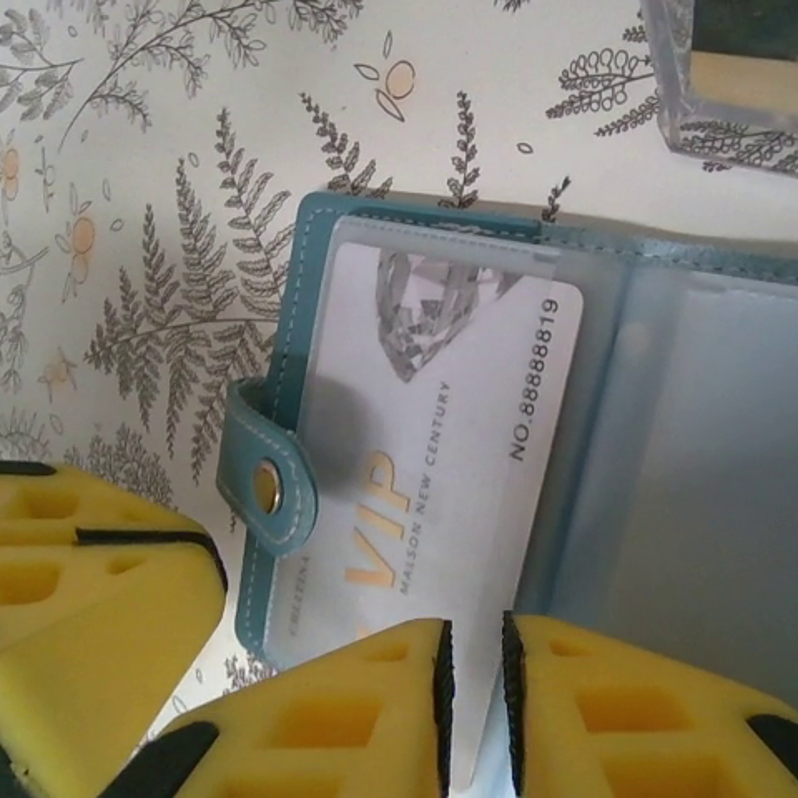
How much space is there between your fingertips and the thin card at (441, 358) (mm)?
46 mm.
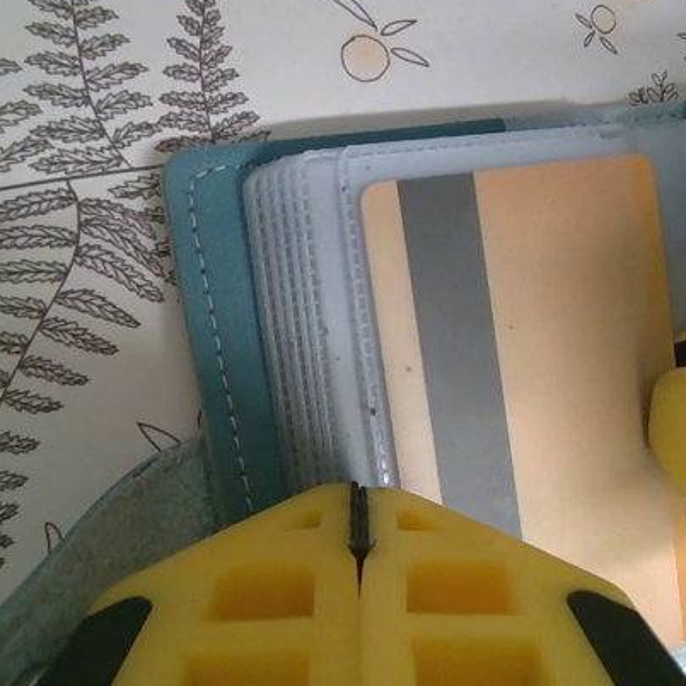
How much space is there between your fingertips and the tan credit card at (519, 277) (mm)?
44 mm.
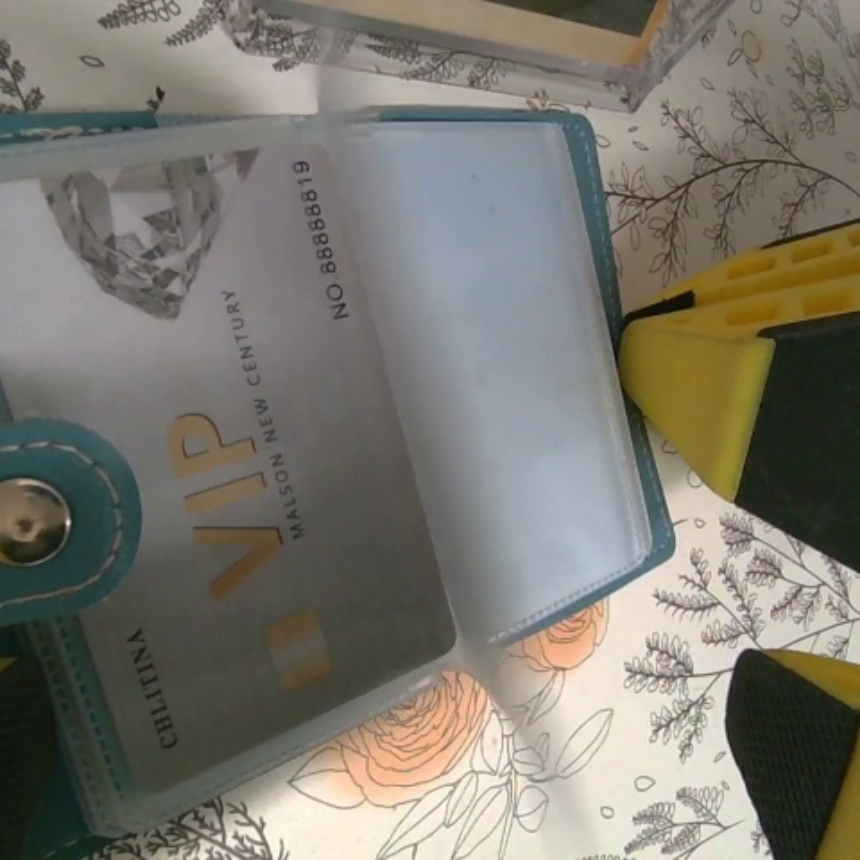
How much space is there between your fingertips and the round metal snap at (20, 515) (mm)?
51 mm.
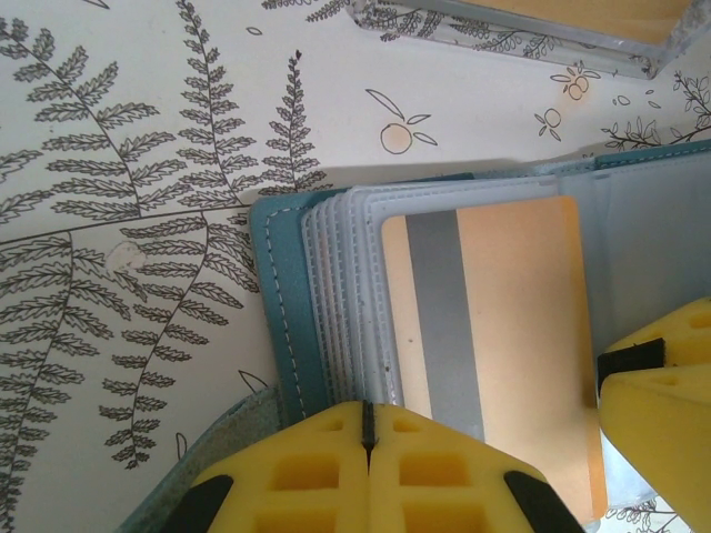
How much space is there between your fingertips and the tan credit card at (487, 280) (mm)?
43 mm.
